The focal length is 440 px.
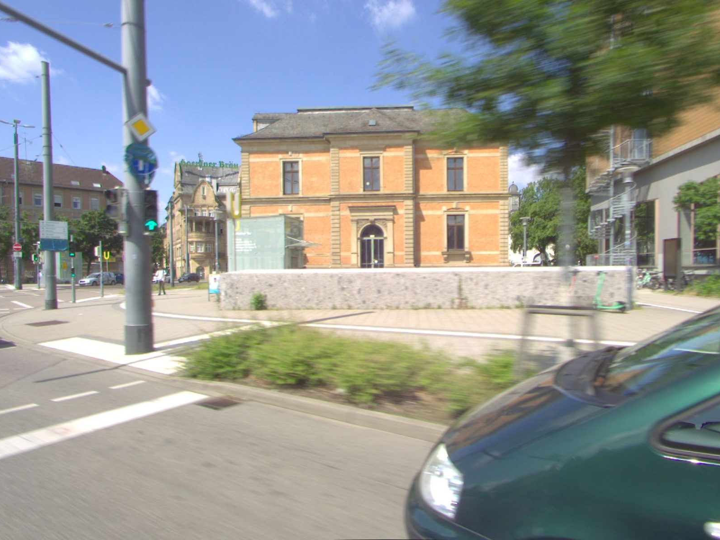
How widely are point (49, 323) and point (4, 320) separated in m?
2.44

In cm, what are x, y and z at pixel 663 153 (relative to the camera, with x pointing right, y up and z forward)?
(311, 114, 436)

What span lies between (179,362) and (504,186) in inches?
1152

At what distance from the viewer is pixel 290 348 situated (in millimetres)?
5922

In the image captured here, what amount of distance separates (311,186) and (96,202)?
213 ft

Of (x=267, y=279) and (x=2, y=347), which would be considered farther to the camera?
(x=267, y=279)

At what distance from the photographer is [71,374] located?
7248 mm

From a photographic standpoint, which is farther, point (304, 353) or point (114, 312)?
point (114, 312)

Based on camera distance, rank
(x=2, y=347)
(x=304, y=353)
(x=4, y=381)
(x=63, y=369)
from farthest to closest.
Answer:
(x=2, y=347)
(x=63, y=369)
(x=4, y=381)
(x=304, y=353)

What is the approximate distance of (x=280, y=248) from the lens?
80.3ft

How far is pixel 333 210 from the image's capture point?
32.6 metres

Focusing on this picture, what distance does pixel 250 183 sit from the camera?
3428cm

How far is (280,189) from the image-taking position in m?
34.0

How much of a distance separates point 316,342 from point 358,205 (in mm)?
27020

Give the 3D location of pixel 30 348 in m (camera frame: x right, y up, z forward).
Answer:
(-7.13, -1.65, 10.01)

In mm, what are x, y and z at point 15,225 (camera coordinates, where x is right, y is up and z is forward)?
(-55362, 6891, 74871)

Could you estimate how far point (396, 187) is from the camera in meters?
32.2

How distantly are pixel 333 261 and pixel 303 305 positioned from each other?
16678 millimetres

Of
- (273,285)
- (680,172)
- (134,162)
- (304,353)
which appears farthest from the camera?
(680,172)

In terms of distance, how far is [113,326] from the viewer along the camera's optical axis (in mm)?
13294

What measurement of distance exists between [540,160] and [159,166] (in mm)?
7672

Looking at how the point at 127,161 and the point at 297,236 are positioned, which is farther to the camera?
the point at 297,236

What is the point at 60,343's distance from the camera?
35.0ft
